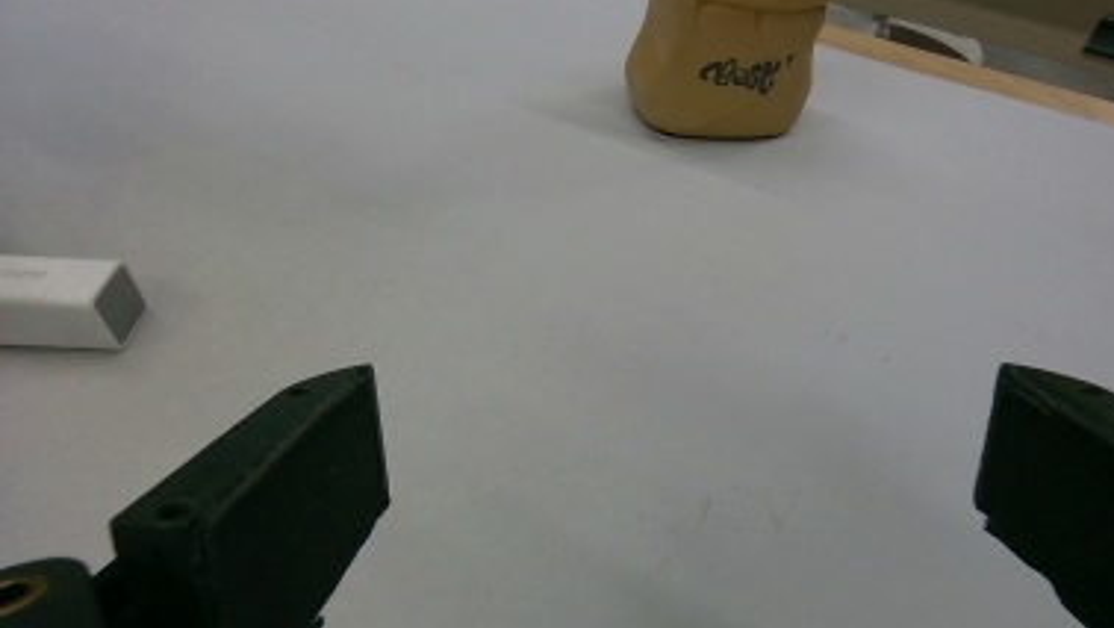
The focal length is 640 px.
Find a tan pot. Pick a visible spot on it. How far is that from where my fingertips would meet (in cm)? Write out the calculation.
Where the fingertips would meet: pixel (674, 381), depth ~ 11.2 cm
Tan pot: pixel (717, 66), depth ~ 26.0 cm
Ahead = object depth - fingertip depth = 26.0 - 11.2 = 14.8 cm
Right of the fingertips ~ 2.9 cm
Down from the fingertips ~ -12.0 cm
Distance = sqrt(ahead**2 + right**2 + down**2) = sqrt(14.8**2 + 2.9**2 + (-12.0)**2) = 19.3 cm
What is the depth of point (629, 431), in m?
0.18
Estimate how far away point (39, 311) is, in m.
0.17
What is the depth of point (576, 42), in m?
0.35
